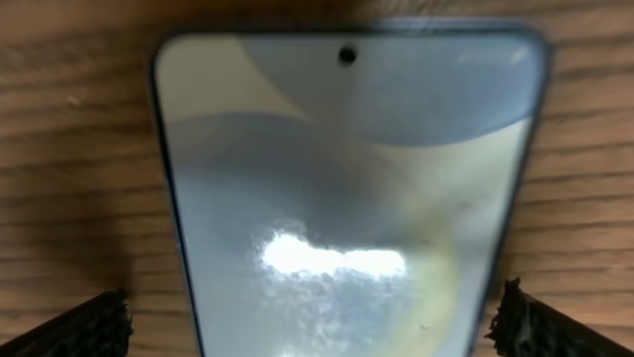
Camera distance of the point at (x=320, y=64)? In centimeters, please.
The camera is 7.3 cm from the point at (x=320, y=64).
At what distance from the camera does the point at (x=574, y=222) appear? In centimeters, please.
The camera is 9.3 cm from the point at (x=574, y=222).
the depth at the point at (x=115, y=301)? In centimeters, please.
Close to 8.2 cm.
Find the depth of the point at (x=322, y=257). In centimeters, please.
Close to 9.0 cm.
